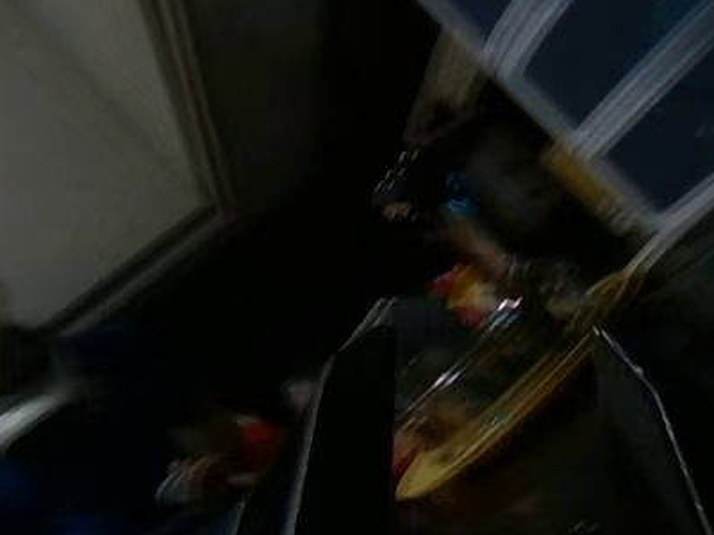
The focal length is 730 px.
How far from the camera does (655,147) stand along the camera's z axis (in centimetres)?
55.7

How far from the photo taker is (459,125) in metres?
0.890

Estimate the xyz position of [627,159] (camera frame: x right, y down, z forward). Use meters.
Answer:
(0.224, -0.090, 0.576)

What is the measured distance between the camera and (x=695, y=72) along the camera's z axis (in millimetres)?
506

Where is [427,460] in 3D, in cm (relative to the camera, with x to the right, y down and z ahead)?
(4.4, 12.0, 45.4)

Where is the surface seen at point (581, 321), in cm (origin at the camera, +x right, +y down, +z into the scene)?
(14.6, 3.5, 46.2)

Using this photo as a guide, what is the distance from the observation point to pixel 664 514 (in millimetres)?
72

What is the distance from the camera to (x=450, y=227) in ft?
2.851

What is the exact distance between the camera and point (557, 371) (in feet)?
1.365

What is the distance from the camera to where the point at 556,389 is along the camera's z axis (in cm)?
40.8

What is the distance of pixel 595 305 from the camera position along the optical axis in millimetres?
471

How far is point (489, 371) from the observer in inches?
19.42

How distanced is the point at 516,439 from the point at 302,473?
35.4 centimetres
